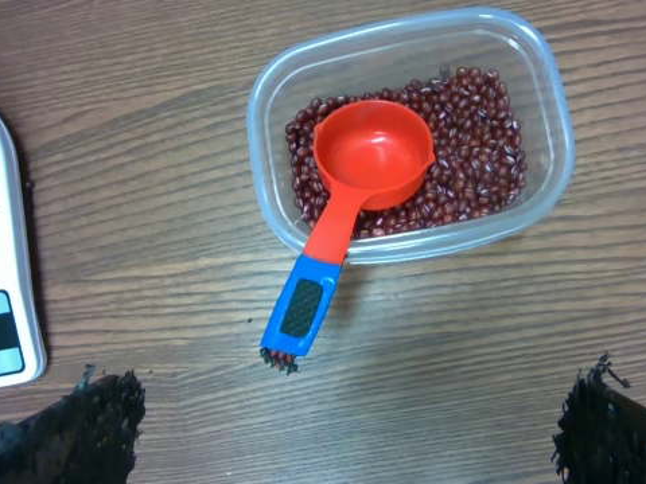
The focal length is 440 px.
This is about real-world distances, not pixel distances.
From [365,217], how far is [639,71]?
206 mm

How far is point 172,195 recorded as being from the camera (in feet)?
1.015

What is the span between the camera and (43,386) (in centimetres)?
31.3

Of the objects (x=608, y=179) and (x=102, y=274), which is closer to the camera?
(x=608, y=179)

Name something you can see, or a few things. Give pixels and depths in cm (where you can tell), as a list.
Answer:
- clear container (547, 145)
- red scoop (368, 153): 25.9 cm

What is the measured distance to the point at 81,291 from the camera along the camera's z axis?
314mm

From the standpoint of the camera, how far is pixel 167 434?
297mm

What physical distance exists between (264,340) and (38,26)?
1.008 feet

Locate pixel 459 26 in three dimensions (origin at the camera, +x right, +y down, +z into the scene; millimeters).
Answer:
(70, -110, 217)

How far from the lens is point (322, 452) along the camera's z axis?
280mm

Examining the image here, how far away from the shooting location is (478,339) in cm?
27.0

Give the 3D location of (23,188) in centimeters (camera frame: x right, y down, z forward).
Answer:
(-21.3, -3.8, 32.7)

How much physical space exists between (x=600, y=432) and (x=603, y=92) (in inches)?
10.48

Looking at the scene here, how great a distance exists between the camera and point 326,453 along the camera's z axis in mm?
279

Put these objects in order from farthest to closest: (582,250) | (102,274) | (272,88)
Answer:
(102,274), (582,250), (272,88)

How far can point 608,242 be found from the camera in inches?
10.28

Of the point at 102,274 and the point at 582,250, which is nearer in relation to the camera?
the point at 582,250

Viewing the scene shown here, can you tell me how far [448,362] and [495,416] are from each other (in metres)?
0.044
